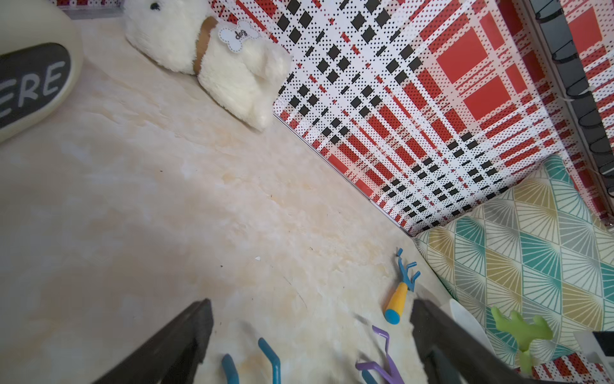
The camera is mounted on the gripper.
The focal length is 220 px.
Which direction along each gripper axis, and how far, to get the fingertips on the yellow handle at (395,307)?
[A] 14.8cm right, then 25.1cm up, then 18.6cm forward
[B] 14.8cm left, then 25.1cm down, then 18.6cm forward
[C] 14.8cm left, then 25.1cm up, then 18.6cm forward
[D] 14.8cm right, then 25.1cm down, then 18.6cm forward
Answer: [D]
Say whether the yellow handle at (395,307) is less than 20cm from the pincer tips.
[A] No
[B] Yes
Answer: [A]
